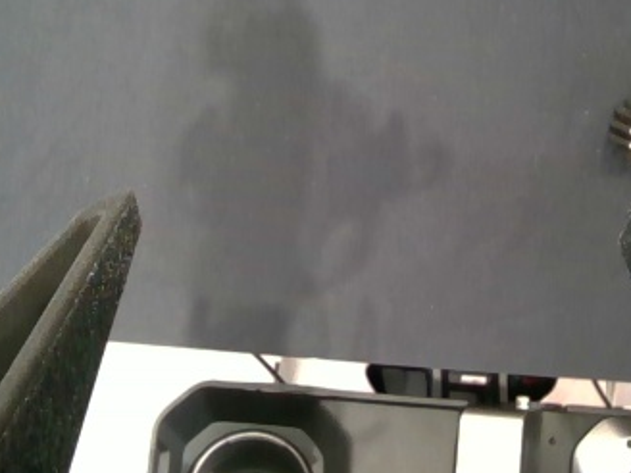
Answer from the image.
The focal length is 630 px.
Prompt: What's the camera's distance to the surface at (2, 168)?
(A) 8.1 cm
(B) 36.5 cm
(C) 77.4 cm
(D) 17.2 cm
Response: (B) 36.5 cm

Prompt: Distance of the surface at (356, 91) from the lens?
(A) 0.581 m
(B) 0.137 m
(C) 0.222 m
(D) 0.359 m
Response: (D) 0.359 m

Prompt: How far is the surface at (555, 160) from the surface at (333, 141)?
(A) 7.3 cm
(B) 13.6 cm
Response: (B) 13.6 cm

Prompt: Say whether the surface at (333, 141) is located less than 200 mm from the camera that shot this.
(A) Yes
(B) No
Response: (B) No

